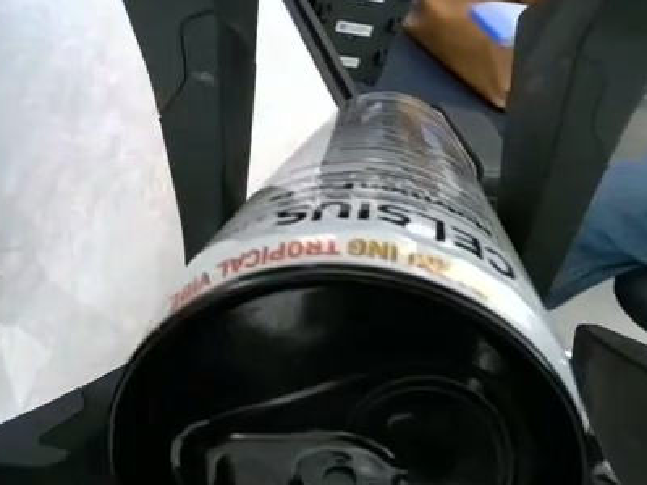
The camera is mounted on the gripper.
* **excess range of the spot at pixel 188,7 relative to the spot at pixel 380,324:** 35 mm
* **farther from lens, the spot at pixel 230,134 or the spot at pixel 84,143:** the spot at pixel 84,143
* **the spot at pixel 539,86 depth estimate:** 92 mm
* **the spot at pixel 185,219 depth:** 97 mm
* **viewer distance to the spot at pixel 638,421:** 83 mm
